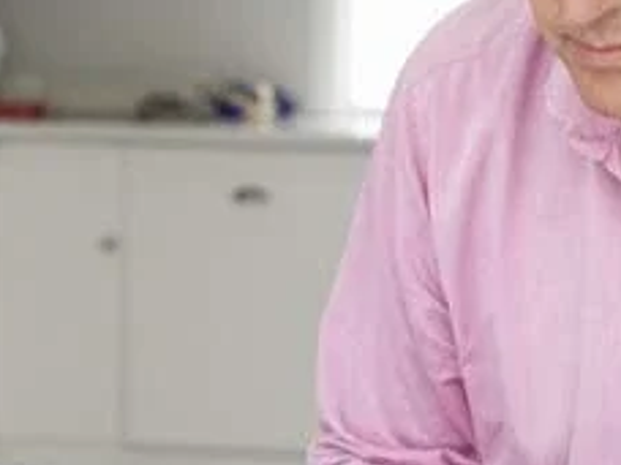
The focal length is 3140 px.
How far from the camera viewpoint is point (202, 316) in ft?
22.4

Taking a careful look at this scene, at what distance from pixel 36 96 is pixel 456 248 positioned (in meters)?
5.31

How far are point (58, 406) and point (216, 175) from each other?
63 centimetres

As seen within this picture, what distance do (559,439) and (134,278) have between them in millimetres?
5043

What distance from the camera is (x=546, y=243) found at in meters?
1.85

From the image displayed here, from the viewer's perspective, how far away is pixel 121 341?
6.90m

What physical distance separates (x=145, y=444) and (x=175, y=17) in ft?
3.46

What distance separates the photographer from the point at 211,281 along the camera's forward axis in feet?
22.4

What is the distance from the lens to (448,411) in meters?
1.94

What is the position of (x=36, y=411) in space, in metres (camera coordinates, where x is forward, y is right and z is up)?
(6.91, -0.60, -0.39)

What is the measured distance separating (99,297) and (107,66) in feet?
2.37

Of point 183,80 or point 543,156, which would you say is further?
point 183,80

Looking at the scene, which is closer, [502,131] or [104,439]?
[502,131]

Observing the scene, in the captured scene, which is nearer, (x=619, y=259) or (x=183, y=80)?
(x=619, y=259)

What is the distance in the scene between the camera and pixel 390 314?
1923 mm

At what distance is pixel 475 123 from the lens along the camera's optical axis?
1884 mm

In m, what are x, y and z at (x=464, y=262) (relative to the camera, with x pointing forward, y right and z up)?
(1.88, 0.09, -0.02)

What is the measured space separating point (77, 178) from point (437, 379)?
4933 mm

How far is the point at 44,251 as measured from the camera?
6857mm

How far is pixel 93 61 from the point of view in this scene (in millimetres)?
7376

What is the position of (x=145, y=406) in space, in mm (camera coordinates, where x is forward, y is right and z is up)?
(6887, -360, -381)
